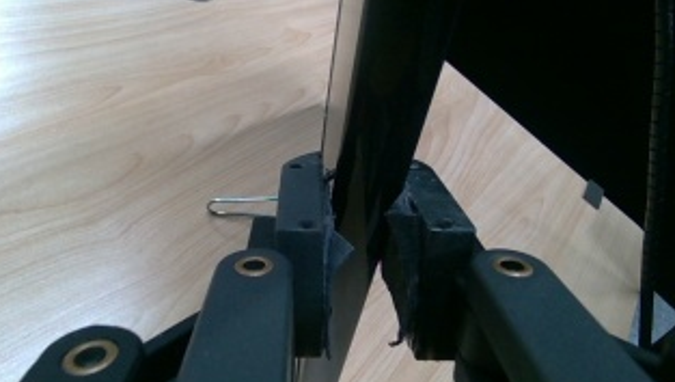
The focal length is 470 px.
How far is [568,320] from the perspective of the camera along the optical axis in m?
0.064

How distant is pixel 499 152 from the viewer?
1.679ft

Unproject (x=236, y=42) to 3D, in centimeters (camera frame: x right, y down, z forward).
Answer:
(-9.5, -13.9, 43.1)

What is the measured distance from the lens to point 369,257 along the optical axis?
96mm

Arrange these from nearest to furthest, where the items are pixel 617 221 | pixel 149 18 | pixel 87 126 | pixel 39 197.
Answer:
1. pixel 39 197
2. pixel 87 126
3. pixel 149 18
4. pixel 617 221

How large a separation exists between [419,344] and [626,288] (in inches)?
18.04

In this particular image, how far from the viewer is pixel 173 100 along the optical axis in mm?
351

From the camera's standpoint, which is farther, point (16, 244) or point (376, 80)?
point (16, 244)

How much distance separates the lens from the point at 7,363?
205 mm

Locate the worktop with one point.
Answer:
[63,124]

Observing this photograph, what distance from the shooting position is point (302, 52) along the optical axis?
469 millimetres

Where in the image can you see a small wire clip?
(240, 208)

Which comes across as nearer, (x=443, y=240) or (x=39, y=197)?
(x=443, y=240)

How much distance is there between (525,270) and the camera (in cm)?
7.6

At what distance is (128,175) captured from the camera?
29.3 centimetres

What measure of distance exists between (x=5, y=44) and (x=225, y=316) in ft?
1.160

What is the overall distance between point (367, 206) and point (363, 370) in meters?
0.223

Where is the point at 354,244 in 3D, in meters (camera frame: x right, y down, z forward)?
(0.003, 0.011, 0.095)
